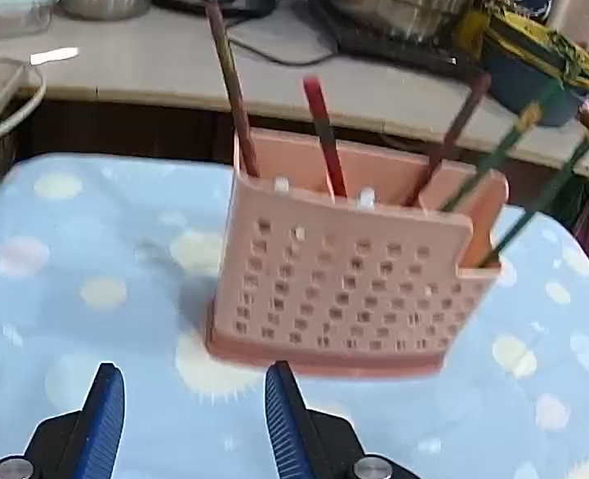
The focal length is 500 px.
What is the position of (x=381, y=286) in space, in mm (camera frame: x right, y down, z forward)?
(54, 28, 306)

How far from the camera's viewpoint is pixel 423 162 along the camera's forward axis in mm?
322

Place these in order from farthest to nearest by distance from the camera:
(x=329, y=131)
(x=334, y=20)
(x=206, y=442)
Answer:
(x=334, y=20) > (x=206, y=442) > (x=329, y=131)

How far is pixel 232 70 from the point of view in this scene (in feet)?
0.895

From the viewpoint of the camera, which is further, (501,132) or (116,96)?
(501,132)

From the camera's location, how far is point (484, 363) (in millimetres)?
395

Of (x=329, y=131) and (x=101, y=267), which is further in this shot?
(x=101, y=267)

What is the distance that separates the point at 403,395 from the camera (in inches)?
13.91

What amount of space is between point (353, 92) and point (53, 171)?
16.27 inches

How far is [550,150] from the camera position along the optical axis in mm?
739

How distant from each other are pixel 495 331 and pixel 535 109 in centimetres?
22.9

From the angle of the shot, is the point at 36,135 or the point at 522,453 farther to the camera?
the point at 36,135

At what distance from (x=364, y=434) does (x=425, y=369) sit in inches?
3.15

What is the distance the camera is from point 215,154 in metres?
0.716

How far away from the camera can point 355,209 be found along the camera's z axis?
0.262 m

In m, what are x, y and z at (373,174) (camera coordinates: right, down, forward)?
(0.052, -0.042, 0.325)

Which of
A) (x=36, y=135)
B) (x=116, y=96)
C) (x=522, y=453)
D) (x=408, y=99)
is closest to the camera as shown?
(x=522, y=453)

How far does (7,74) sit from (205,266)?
1.056 feet

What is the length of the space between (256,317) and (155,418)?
91 mm

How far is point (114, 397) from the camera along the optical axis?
0.344 feet

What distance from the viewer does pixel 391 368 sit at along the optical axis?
14.28 inches

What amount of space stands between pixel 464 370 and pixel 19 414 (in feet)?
1.087

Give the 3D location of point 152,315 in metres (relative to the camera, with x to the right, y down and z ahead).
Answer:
(-0.103, 0.057, 0.356)
